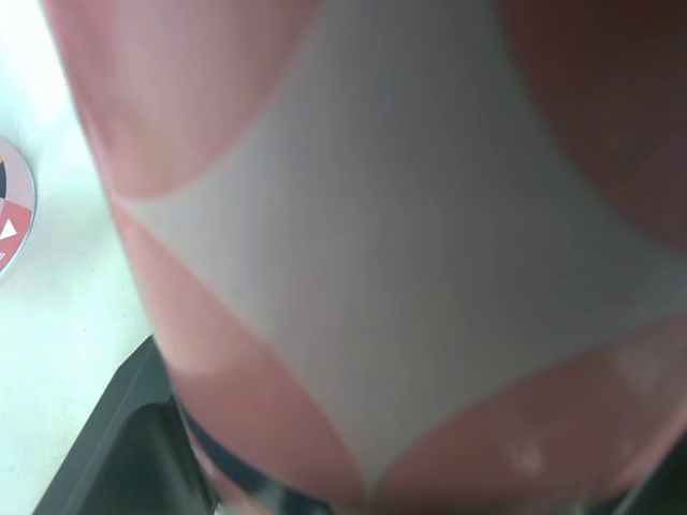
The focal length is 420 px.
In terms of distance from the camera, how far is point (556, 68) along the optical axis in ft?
0.140

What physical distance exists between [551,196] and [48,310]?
0.483 feet

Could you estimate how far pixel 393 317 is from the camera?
0.049 meters

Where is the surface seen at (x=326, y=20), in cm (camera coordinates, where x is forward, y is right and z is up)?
(4.2, -0.2, 2.3)

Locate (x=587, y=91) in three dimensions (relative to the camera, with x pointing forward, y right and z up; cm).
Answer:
(4.4, 2.6, 1.7)

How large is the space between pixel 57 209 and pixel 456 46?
151 millimetres

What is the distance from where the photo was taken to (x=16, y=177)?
0.147 meters

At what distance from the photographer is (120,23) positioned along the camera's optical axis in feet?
0.169

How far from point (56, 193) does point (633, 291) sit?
169 millimetres

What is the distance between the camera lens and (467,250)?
0.152 feet

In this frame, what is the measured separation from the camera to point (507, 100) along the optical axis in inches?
1.70

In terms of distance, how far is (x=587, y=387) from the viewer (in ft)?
0.175

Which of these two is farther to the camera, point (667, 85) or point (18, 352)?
point (18, 352)

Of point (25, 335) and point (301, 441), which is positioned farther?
point (25, 335)

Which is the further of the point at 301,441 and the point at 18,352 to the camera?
the point at 18,352

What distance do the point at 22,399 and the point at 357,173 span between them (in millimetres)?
136

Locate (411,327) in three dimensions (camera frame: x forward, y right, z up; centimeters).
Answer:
(4.9, 0.8, -0.8)

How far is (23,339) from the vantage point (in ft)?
0.429

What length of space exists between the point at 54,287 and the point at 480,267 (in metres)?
0.140

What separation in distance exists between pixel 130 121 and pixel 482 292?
51 millimetres

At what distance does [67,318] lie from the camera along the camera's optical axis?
0.131 metres
